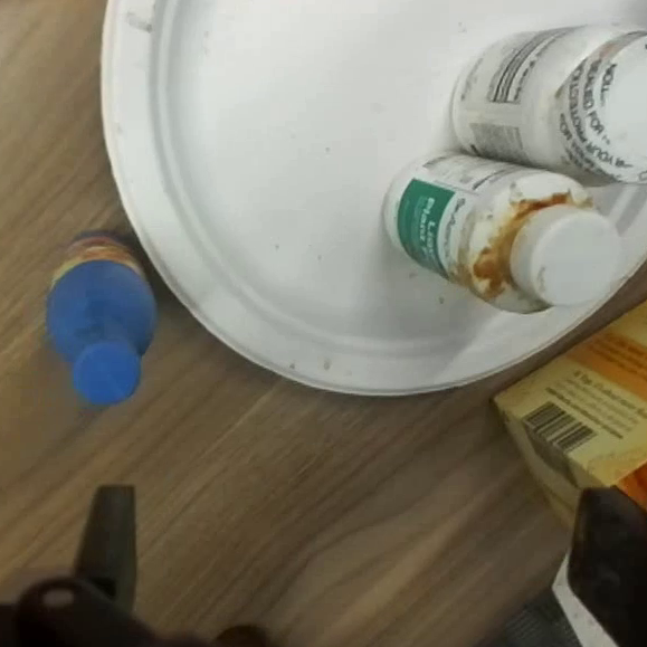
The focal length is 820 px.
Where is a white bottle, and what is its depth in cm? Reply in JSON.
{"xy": [498, 226], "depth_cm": 23.4}
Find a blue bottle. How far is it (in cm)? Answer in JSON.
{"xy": [102, 312], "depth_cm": 22.2}
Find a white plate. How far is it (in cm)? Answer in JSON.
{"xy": [275, 92], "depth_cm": 28.4}
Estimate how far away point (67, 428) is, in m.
0.322
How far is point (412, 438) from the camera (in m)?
0.346
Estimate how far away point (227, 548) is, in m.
0.352
